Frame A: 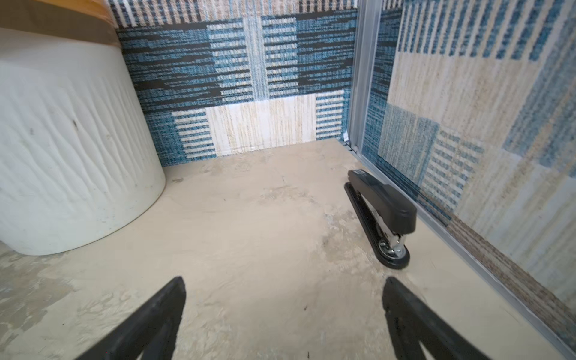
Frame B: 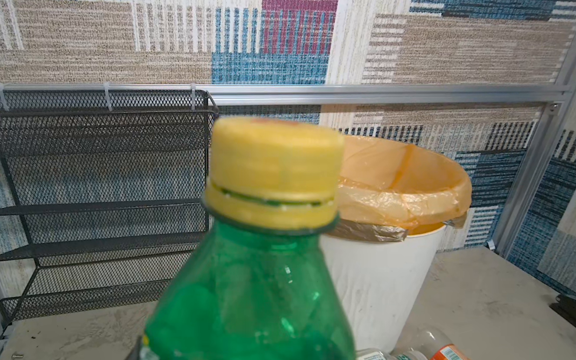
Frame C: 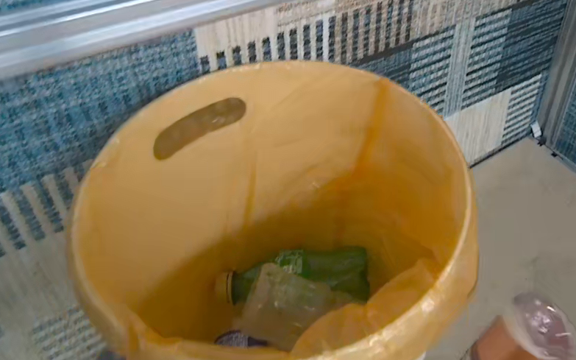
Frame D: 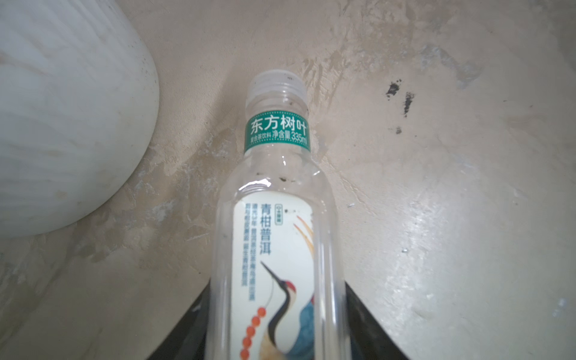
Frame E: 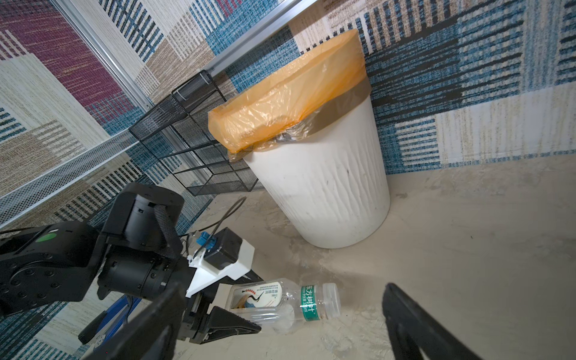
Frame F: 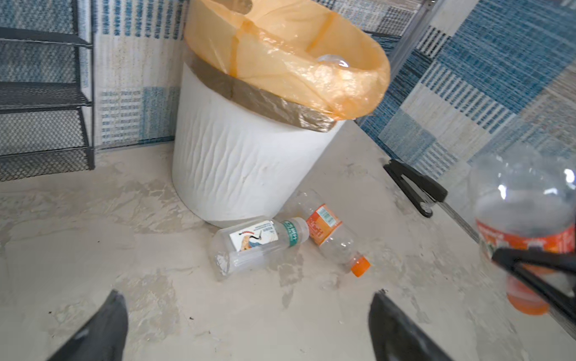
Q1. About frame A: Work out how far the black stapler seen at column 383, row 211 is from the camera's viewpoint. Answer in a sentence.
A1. The z-distance from the camera to the black stapler seen at column 383, row 211 is 229 millimeters.

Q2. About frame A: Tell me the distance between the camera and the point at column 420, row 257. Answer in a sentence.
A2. Along the camera's viewing axis, the point at column 420, row 257 is 238 millimeters out.

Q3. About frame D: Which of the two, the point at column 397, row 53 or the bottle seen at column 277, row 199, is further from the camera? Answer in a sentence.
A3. Between the point at column 397, row 53 and the bottle seen at column 277, row 199, the one lying at greater depth is the point at column 397, row 53.

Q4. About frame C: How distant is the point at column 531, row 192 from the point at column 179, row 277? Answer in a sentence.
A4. A straight line from the point at column 179, row 277 to the point at column 531, row 192 would be 511 millimeters long.

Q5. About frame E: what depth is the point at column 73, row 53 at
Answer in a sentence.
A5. The point at column 73, row 53 has a depth from the camera of 631 millimeters.

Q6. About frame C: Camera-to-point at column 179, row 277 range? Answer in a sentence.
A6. From the lens, the point at column 179, row 277 is about 496 millimeters away.

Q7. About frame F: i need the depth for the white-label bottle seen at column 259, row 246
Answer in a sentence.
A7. The camera sees the white-label bottle seen at column 259, row 246 at a depth of 402 millimeters.

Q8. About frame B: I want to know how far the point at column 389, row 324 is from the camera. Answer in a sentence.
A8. The scene depth at the point at column 389, row 324 is 468 millimeters.

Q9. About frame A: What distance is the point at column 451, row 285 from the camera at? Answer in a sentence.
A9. The distance from the camera to the point at column 451, row 285 is 211 millimeters.

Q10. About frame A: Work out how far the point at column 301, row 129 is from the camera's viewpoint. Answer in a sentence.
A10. The point at column 301, row 129 sits 508 millimeters from the camera.

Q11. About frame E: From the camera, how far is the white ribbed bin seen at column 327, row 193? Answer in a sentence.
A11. Along the camera's viewing axis, the white ribbed bin seen at column 327, row 193 is 305 millimeters out.

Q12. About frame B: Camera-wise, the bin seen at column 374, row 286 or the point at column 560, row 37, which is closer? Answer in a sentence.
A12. Comparing the bin seen at column 374, row 286 and the point at column 560, row 37, the smaller distance from the camera belongs to the bin seen at column 374, row 286.

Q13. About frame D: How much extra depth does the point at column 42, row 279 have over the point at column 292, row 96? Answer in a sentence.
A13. The depth offset of the point at column 42, row 279 relative to the point at column 292, row 96 is 52 millimeters.

